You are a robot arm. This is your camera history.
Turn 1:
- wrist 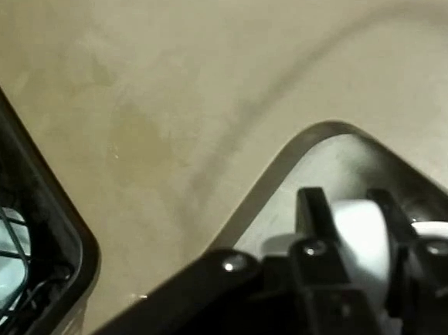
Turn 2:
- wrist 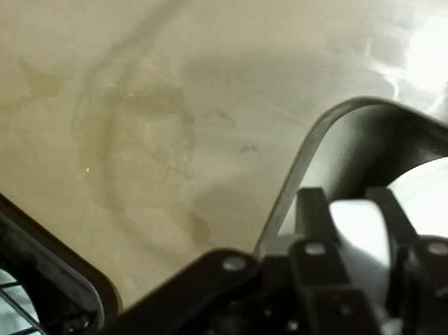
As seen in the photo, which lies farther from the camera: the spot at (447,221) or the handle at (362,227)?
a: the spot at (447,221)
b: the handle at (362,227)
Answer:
a
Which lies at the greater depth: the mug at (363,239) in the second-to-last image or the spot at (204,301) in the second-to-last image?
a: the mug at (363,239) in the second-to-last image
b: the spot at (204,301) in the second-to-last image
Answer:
a
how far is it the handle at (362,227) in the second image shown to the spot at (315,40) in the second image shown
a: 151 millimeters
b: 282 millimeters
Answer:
a
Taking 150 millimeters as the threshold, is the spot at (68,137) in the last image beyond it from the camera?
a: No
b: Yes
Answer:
b
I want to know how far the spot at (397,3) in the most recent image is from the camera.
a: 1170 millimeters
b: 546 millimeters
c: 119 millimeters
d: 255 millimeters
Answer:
d
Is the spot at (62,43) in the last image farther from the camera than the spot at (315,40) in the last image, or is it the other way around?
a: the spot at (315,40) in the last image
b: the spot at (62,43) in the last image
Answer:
b
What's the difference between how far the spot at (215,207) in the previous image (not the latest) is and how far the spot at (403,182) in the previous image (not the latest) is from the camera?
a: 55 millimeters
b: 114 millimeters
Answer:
a
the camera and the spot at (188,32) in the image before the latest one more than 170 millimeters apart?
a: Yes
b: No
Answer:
a
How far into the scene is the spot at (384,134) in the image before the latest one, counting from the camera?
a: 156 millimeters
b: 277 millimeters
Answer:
b
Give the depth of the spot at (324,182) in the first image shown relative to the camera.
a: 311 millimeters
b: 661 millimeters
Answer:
a
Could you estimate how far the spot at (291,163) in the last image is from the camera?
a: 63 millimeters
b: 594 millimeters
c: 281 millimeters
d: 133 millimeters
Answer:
c
